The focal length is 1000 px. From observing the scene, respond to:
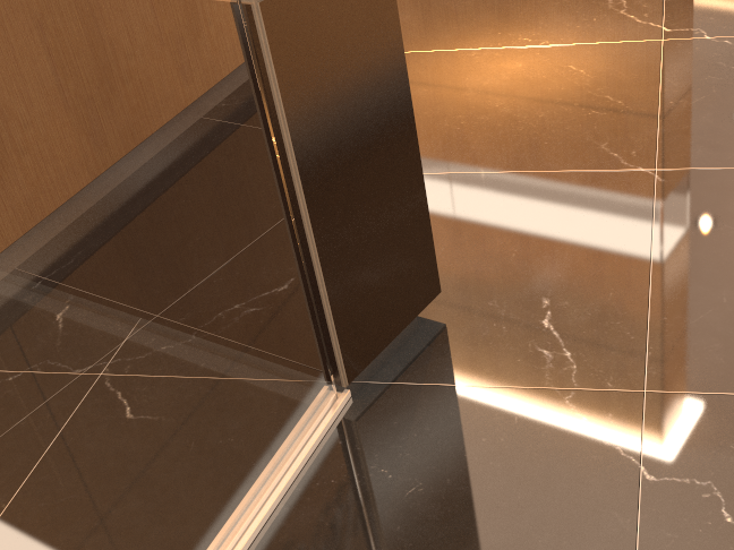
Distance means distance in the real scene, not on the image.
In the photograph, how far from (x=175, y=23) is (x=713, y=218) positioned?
1.63 metres

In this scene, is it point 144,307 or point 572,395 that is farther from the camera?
point 572,395

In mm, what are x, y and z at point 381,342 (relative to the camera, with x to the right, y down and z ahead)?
(33, 156, 2319)

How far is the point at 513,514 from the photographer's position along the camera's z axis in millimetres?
1918

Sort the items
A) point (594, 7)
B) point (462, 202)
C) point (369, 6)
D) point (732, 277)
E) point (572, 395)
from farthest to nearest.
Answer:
point (594, 7), point (462, 202), point (732, 277), point (572, 395), point (369, 6)

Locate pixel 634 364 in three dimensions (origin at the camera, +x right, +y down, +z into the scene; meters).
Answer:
(0.60, 0.20, 2.22)

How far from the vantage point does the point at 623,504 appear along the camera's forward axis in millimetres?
1890

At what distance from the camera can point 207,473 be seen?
1843 millimetres

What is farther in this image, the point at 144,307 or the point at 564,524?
the point at 564,524

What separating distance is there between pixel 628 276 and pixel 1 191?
1622mm

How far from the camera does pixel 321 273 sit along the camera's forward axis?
2086 millimetres

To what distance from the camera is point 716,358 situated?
2.19m

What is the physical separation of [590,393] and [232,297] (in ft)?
2.71

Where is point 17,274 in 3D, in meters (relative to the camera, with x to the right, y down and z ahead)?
(-0.47, 0.00, 1.39)

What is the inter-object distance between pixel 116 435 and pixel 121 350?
0.44 feet

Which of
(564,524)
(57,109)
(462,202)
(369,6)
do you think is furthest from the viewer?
(462,202)

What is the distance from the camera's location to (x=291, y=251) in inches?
79.6

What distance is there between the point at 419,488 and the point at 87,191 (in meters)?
0.92

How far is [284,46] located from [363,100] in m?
0.27

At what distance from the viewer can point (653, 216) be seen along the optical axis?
2.72 metres

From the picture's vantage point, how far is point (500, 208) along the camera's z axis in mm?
2886

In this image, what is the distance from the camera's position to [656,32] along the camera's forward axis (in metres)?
3.78

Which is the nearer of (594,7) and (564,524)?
(564,524)
